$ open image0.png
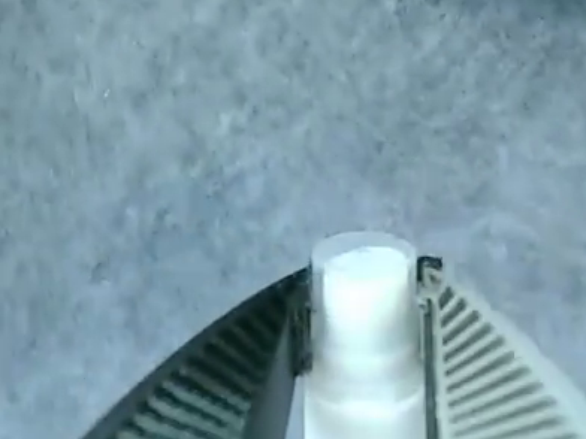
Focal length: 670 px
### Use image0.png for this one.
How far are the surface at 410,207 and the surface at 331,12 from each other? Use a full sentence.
The actual distance between the surface at 410,207 and the surface at 331,12 is close to 58 mm.

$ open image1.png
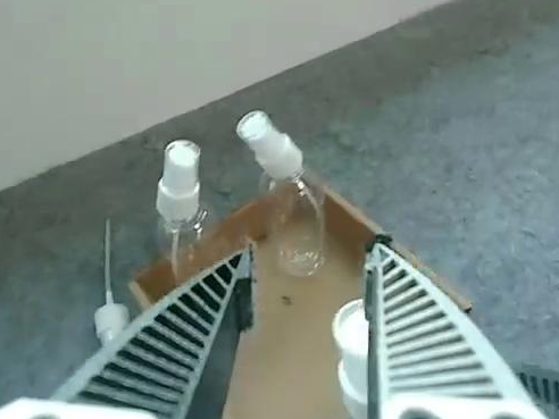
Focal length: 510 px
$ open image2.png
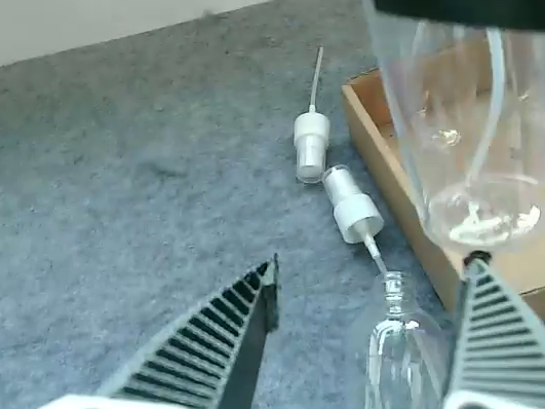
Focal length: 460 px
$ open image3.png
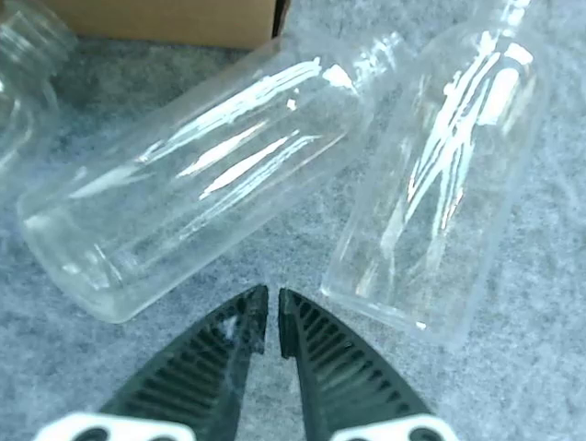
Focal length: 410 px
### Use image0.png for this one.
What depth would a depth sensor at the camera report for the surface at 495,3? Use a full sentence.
The photo places the surface at 495,3 at a depth of 167 mm.

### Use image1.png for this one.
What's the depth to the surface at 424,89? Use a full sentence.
The photo places the surface at 424,89 at a depth of 496 mm.

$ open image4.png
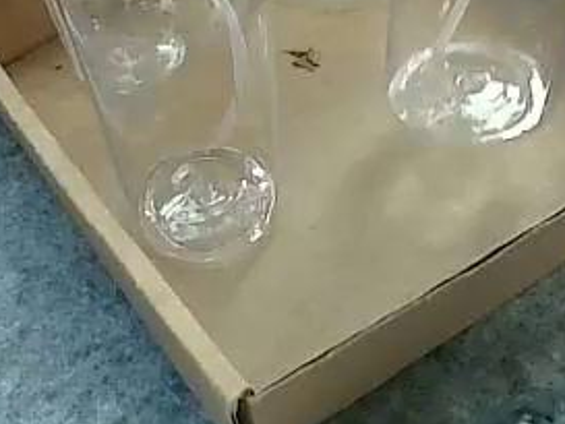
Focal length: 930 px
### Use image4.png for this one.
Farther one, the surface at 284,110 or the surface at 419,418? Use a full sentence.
Of the surface at 284,110 and the surface at 419,418, the camera is farther from the surface at 284,110.

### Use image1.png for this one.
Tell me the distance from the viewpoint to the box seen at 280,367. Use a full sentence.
The box seen at 280,367 appears at a camera distance of 333 mm.

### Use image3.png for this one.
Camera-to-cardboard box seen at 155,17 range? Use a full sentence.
The depth of the cardboard box seen at 155,17 is 127 mm.

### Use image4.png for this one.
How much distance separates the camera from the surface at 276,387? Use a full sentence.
Relative to the camera, the surface at 276,387 sits at a depth of 186 mm.

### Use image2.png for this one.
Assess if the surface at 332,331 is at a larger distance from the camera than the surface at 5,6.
No

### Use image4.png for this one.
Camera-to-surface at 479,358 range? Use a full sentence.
The surface at 479,358 is at a depth of 226 mm.

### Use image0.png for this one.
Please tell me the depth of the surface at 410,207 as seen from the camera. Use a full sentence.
The photo places the surface at 410,207 at a depth of 188 mm.

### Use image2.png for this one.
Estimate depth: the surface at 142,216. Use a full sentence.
The distance between the camera and the surface at 142,216 comes out to 289 mm.

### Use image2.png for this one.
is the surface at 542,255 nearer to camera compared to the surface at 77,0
Yes

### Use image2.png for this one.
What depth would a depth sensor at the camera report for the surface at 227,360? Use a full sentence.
The surface at 227,360 has a depth from the camera of 94 mm.

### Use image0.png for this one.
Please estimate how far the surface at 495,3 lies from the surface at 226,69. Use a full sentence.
The actual distance between the surface at 495,3 and the surface at 226,69 is close to 77 mm.

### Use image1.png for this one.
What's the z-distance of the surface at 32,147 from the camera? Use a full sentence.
Measured from the camera, the surface at 32,147 is 452 mm away.

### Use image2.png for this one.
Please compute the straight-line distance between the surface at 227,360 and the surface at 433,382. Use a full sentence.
The segment joining the surface at 227,360 and the surface at 433,382 has a length of 135 mm.

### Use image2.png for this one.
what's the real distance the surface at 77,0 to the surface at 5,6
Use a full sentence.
The real-world distance between the surface at 77,0 and the surface at 5,6 is approximately 60 mm.

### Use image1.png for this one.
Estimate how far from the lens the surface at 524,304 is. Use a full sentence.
The surface at 524,304 appears at a camera distance of 346 mm.

